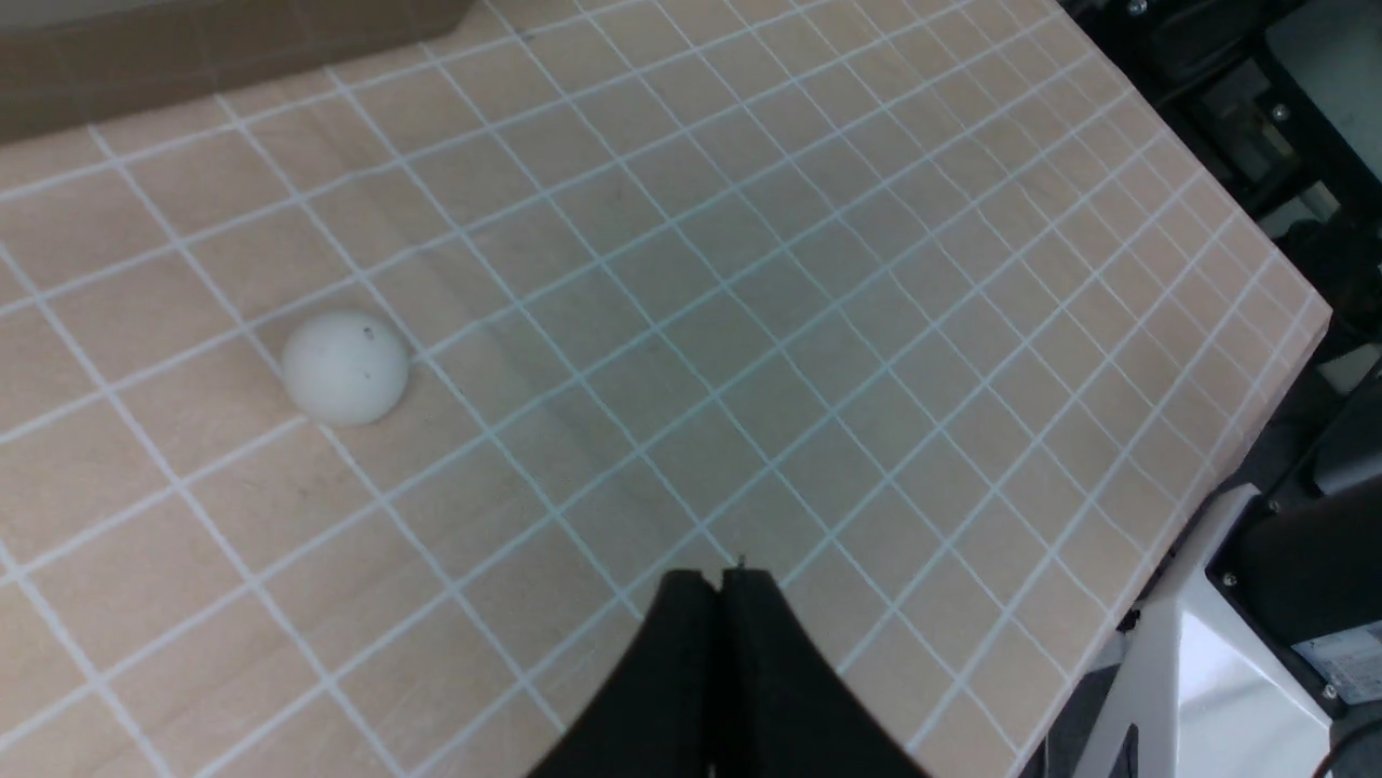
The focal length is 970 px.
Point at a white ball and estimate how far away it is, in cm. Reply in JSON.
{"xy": [342, 352], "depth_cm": 30.8}
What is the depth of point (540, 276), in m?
0.40
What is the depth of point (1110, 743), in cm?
49.4
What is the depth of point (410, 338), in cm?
36.2
